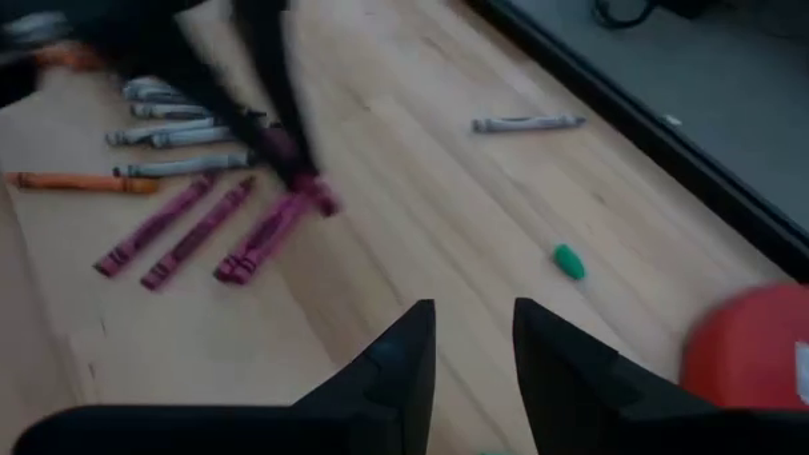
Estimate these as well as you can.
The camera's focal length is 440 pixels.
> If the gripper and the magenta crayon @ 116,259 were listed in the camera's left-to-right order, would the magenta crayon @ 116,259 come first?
yes
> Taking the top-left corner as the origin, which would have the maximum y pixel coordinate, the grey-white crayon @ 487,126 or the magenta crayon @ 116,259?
the magenta crayon
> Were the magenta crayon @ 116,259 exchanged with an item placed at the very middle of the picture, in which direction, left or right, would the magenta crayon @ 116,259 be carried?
right
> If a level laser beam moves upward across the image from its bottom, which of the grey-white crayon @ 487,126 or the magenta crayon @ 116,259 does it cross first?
the magenta crayon
